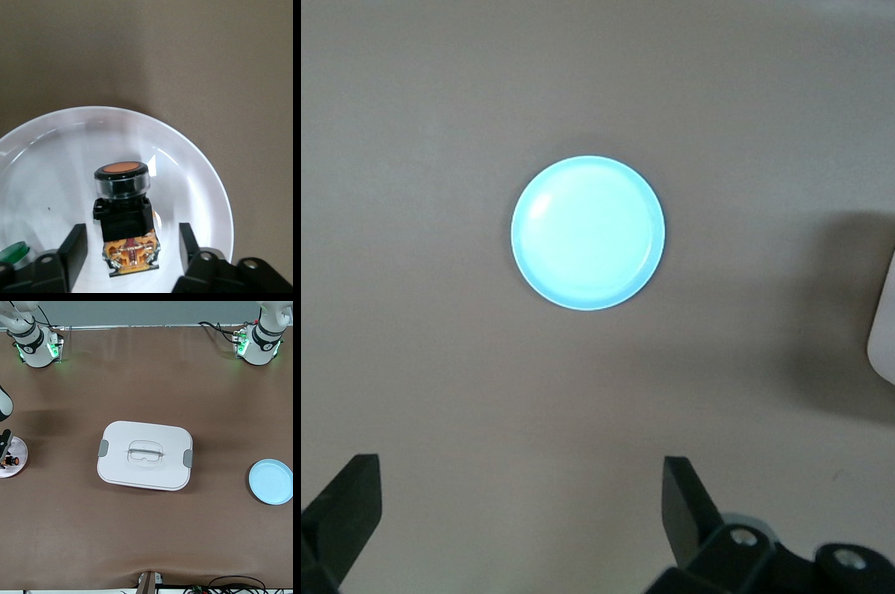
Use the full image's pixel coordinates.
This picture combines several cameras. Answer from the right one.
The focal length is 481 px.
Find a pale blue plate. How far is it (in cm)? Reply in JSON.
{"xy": [587, 234], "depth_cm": 59.3}
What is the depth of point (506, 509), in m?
0.67
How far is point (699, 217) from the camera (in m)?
0.59
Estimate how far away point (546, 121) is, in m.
0.58
